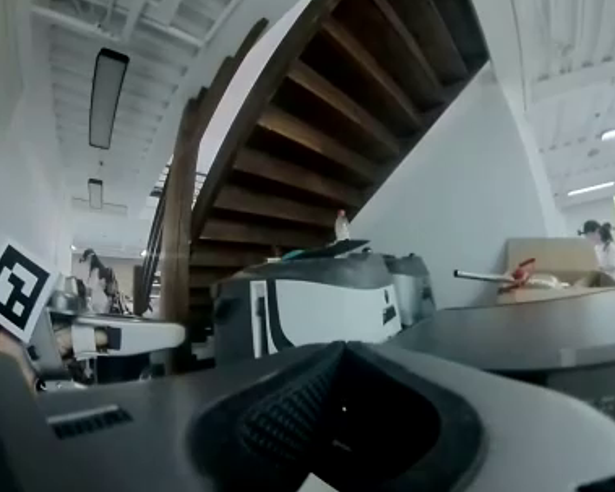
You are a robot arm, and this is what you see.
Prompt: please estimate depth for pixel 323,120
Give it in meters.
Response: 1.42

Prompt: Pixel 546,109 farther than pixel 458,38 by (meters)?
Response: 0.61

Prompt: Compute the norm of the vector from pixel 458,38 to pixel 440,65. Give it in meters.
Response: 0.26

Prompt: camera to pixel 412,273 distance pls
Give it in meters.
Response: 1.37

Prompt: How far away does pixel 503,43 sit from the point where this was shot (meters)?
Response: 1.02

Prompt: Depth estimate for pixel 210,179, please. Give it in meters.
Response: 1.41

